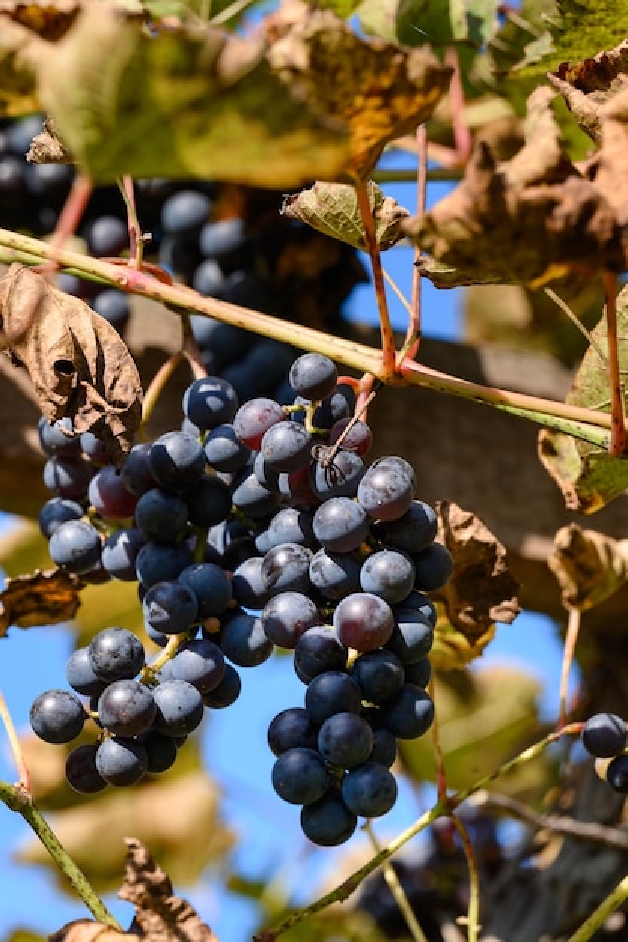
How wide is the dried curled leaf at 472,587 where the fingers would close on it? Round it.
2 cm.
